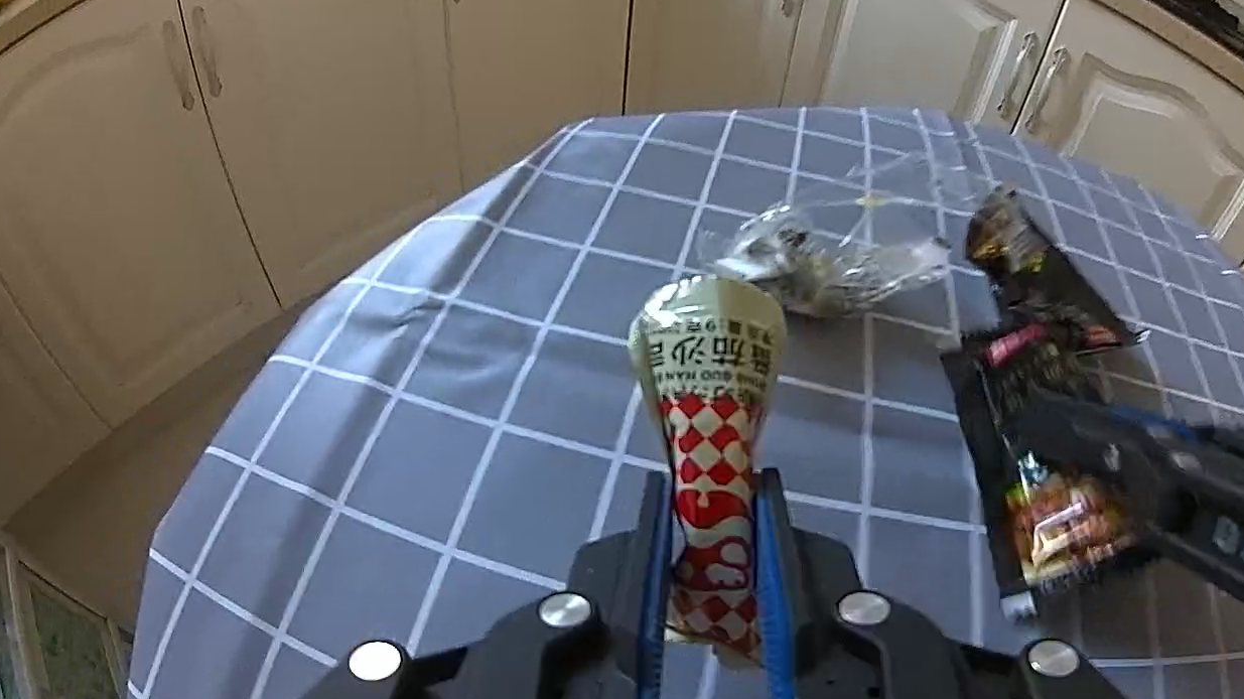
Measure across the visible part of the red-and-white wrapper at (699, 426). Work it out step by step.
Real size ≈ 7.0 cm
Endpoints: (682, 631), (713, 277)
Size in pixels = sqrt((713 - 682)^2 + (631 - 277)^2) = 355 px
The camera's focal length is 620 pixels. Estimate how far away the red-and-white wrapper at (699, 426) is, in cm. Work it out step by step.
Distance from the camera = focal length * real size / size in pixels = 620 * 7.0 / 355 = 12.2 cm
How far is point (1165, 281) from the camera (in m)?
0.255
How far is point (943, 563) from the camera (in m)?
0.150
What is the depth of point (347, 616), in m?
0.119
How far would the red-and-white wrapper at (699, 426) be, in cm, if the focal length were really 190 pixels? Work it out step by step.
Distance from the camera = focal length * real size / size in pixels = 190 * 7.0 / 355 = 3.7 cm
